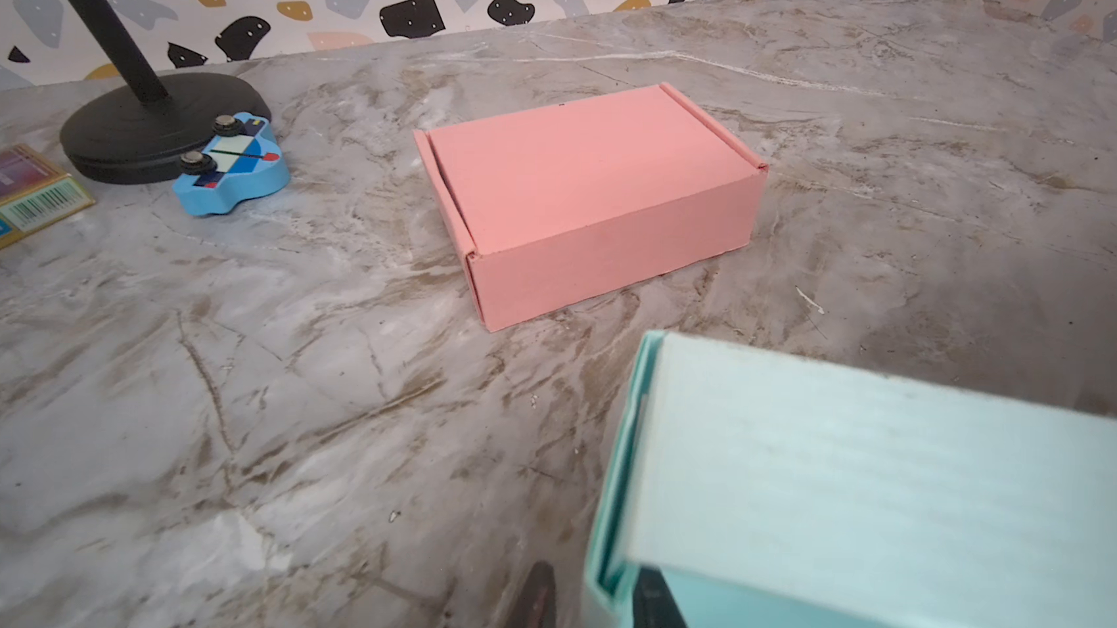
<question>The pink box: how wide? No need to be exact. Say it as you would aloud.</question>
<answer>One hundred eight millimetres</answer>
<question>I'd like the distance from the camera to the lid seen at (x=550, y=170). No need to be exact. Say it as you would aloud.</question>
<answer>Two hundred fourteen millimetres</answer>
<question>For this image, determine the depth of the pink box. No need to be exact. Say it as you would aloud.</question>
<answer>Two hundred three millimetres</answer>
